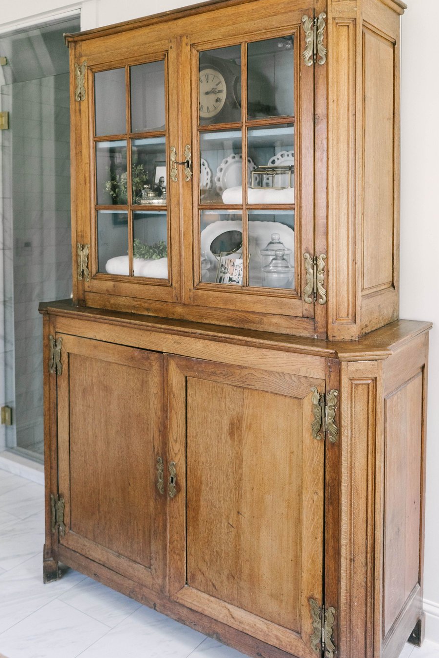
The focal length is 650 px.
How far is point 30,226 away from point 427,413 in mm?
2207

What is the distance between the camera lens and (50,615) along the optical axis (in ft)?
7.36

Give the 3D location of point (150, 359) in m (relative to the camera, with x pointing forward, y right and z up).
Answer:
(2.03, -0.22, -0.10)

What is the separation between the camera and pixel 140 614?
2.25 meters

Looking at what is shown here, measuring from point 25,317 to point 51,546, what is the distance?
1.37m

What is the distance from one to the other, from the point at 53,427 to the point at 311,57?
1.54 metres

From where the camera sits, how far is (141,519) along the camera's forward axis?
7.00 ft

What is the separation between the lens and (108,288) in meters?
2.25

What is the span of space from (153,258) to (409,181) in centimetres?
85

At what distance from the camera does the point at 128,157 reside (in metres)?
2.13

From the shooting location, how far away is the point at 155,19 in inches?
77.7

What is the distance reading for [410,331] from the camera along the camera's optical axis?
1834mm

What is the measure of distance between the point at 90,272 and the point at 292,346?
0.93 meters

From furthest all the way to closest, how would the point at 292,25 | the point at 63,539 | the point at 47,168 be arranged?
the point at 47,168, the point at 63,539, the point at 292,25

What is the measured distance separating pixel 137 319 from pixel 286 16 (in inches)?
38.8

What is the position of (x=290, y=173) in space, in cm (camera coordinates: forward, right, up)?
(177, 20, 43)

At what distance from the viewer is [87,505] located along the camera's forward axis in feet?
7.56

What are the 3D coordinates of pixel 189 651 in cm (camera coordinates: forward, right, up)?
(206, -10, -102)

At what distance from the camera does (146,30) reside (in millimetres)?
2014

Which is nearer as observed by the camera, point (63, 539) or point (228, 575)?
point (228, 575)

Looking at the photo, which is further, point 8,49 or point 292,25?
point 8,49

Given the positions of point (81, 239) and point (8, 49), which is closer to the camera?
point (81, 239)

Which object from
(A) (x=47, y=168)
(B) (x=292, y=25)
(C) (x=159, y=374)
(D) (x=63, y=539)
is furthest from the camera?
(A) (x=47, y=168)
